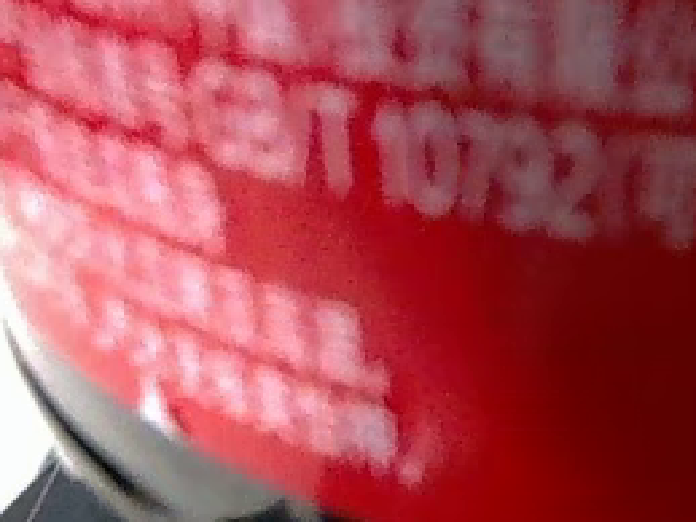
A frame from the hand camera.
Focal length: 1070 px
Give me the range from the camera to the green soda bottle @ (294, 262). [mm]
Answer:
not in frame
